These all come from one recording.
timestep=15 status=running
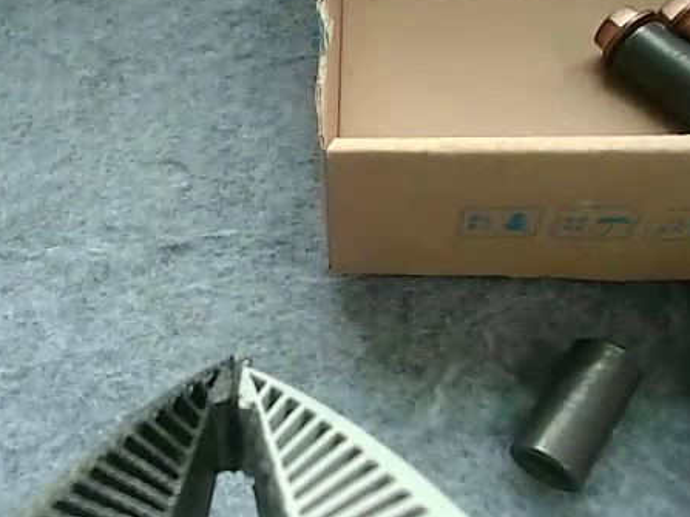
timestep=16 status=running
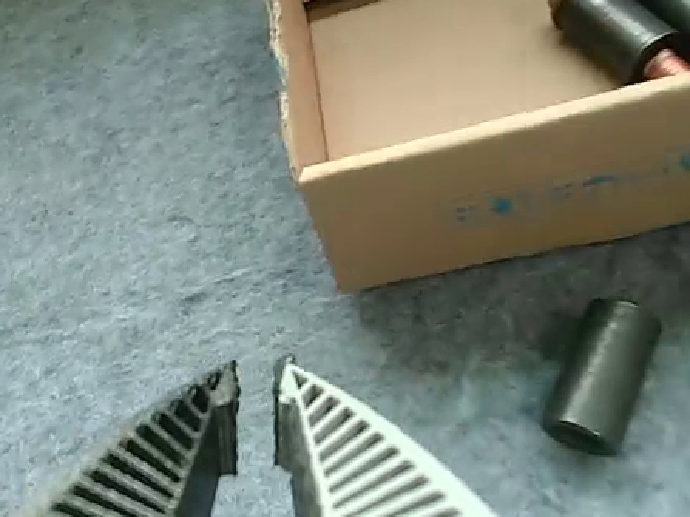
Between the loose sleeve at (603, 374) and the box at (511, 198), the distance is 46 millimetres.
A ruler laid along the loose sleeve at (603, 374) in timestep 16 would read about 38 millimetres.
